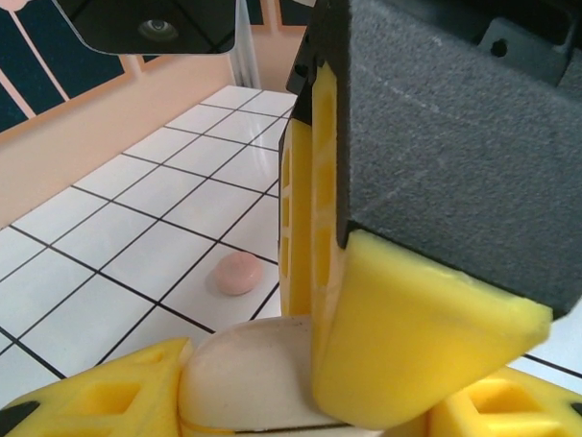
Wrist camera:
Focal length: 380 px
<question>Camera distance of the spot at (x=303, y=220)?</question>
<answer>9.1 cm</answer>
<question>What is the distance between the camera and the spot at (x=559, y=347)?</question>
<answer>30.5 cm</answer>
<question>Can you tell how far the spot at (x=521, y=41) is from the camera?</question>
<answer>6.6 cm</answer>
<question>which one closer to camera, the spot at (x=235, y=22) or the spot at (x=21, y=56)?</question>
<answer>the spot at (x=235, y=22)</answer>
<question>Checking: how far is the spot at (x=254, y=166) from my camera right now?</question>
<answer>56.6 cm</answer>
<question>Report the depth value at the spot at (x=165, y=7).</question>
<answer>9.6 cm</answer>
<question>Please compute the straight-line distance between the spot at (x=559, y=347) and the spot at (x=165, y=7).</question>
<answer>36.3 cm</answer>
